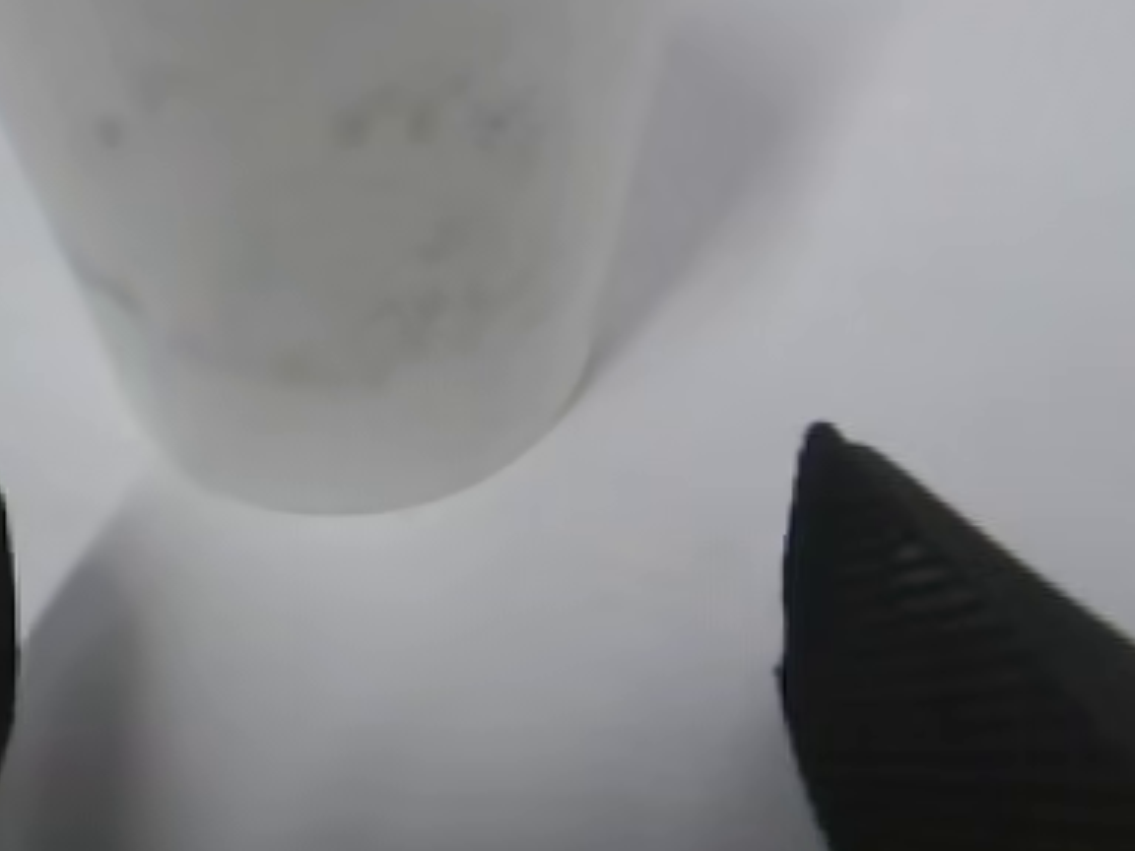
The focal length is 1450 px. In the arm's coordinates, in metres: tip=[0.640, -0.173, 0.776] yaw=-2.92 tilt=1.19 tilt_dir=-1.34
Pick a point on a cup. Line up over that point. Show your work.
Cup: at (308, 93)
Spot straight below the gripper: (401, 643)
Offset right in the image ≈ -0.006 m
Offset up in the image ≈ 0.010 m
Image right, in the arm's axes = (cos(yaw), sin(yaw)) = (cos(-2.92), sin(-2.92)) = (-0.976, -0.220)
Image up, in the arm's axes = (-sin(yaw), cos(yaw)) = (0.220, -0.976)
Move = offset right × image right + offset up × image up = -0.006 × (-0.976, -0.220) + 0.010 × (0.220, -0.976) = (0.008, -0.008) m
New position = tip + move = (0.640, -0.173) + (0.008, -0.008) = (0.648, -0.181) m
Distance to move = √(0.008² + (-0.008)²) = 0.011 m
Lined up before the move (within 0.02 m)? 0.011 < 0.02, so yes
